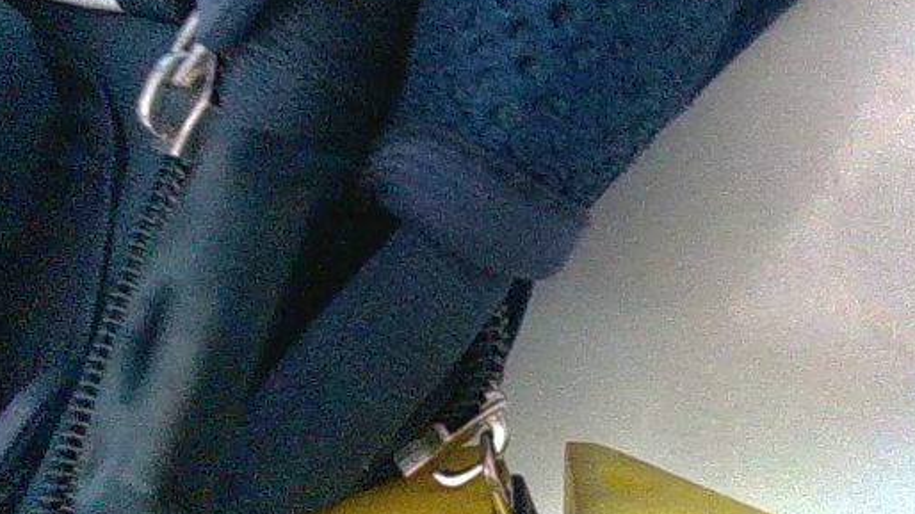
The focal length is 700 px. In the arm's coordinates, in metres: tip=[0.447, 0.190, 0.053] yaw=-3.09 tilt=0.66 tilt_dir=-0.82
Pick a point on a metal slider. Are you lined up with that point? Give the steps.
Metal slider: pixel (469, 427)
Spot straight below the gripper: (628, 420)
Offset right in the image ≈ 0.002 m
Offset up in the image ≈ 0.011 m
Image right, in the arm's axes = (cos(yaw), sin(yaw)) = (cos(-3.09), sin(-3.09)) = (-0.999, -0.052)
Image up, in the arm's axes = (-sin(yaw), cos(yaw)) = (0.052, -0.999)
Move = offset right × image right + offset up × image up = 0.002 × (-0.999, -0.052) + 0.011 × (0.052, -0.999) = (-0.001, -0.011) m
New position = tip + move = (0.447, 0.190) + (-0.001, -0.011) = (0.446, 0.179) m
Distance to move = √((-0.001)² + (-0.011)²) = 0.011 m
Lined up (within 0.02 m)? 0.011 < 0.02, so yes
